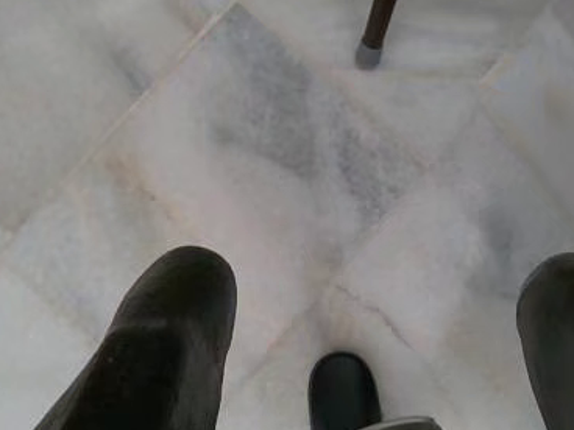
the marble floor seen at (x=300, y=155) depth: 651 mm
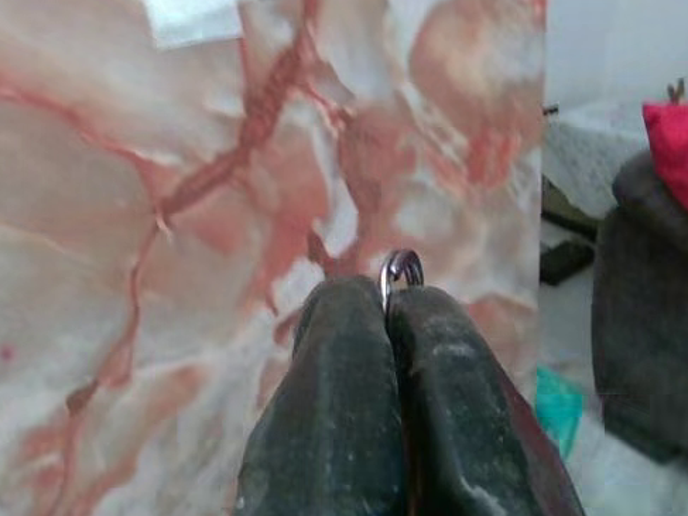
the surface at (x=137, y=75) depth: 201 mm
